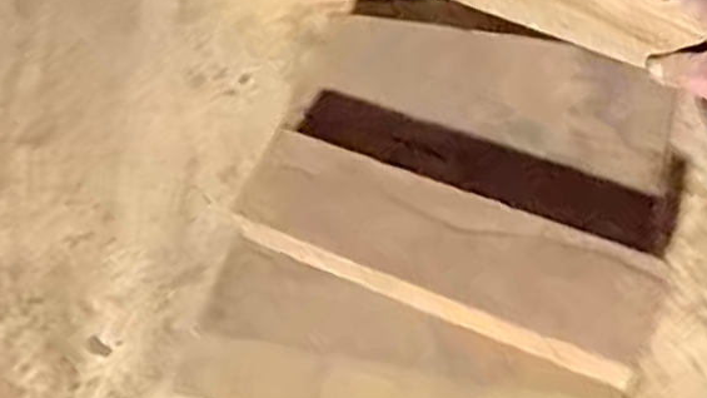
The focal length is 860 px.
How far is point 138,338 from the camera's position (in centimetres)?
79.2

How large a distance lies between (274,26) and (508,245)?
404mm

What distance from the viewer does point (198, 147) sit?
0.869 meters

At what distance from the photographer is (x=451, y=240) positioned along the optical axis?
644mm

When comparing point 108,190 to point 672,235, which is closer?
point 672,235

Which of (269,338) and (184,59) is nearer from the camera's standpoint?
(269,338)

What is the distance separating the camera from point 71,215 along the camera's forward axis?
859mm

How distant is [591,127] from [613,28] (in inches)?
7.03

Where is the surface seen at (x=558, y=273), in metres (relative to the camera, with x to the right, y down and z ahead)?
(0.149, 0.054, 0.606)

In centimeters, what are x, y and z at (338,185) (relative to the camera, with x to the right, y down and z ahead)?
(-0.9, -1.0, 69.0)

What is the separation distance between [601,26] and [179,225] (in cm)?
44.9

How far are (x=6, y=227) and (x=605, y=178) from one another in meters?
0.555

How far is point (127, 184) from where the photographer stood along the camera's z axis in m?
0.867

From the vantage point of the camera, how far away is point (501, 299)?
2.009 feet

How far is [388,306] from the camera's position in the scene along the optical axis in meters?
0.693

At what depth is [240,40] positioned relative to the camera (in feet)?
2.996

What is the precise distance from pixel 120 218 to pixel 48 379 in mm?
157

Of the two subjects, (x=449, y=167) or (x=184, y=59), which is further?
(x=184, y=59)

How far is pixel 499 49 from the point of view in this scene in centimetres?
75.7

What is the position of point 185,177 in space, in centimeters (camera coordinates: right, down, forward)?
(-15.4, -2.1, 85.9)

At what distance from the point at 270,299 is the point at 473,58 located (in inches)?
10.92
